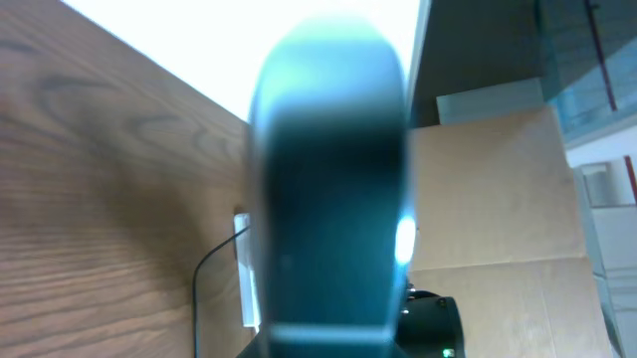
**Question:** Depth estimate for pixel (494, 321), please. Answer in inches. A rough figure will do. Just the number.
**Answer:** 34

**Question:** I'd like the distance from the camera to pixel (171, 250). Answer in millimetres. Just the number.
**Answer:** 423

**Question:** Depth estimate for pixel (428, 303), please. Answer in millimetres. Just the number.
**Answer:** 289

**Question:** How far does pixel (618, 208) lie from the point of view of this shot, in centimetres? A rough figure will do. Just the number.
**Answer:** 285

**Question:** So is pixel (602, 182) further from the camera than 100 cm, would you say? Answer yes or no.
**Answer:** yes

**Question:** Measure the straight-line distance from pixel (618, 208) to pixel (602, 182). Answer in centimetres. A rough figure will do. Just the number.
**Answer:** 26

